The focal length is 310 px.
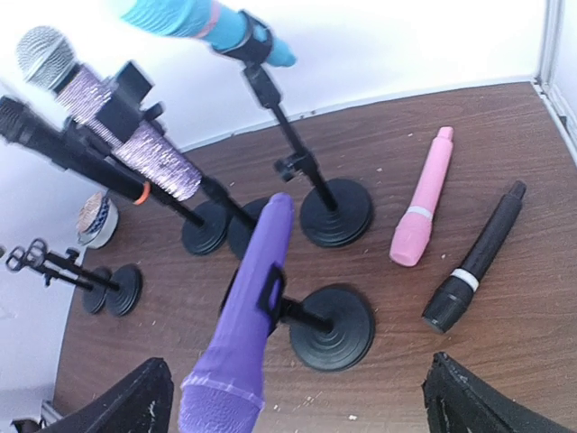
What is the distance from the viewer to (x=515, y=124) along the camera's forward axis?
0.40 m

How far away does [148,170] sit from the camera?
280mm

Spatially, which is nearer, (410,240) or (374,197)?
(410,240)

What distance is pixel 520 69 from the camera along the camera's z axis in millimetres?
438

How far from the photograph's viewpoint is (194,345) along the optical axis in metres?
0.45

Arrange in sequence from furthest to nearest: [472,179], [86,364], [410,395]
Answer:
[86,364]
[472,179]
[410,395]

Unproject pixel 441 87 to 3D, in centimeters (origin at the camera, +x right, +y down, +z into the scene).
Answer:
(28.3, -24.1, 50.3)

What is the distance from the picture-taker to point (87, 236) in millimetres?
655

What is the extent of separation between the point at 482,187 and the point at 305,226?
272 mm

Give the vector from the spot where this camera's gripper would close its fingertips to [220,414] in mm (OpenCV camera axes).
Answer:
(-40, 51, 43)

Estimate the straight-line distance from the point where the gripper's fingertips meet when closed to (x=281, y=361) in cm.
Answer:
32.6

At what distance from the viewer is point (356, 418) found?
0.31 m

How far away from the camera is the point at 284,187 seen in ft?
1.73

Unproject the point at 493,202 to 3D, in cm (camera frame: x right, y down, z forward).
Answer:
(28.1, -1.7, 36.6)

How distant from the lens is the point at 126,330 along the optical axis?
1.701 ft

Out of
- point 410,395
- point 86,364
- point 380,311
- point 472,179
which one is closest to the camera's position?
point 410,395

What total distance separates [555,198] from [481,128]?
169 millimetres

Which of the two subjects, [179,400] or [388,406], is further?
[179,400]

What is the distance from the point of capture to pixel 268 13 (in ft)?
1.42

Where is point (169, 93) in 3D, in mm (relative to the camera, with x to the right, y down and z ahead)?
(-271, -264, 597)

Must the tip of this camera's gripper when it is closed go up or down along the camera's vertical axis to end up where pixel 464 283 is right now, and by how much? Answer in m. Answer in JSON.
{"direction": "down", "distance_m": 0.023}

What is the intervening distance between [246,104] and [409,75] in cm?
33.9

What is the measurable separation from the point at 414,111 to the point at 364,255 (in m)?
0.28

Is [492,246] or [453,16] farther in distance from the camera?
[453,16]

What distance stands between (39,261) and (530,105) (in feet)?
3.12

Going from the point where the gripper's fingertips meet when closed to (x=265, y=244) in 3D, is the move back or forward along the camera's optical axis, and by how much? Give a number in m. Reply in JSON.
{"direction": "forward", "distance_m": 0.156}

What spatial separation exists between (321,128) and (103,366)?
0.66 metres
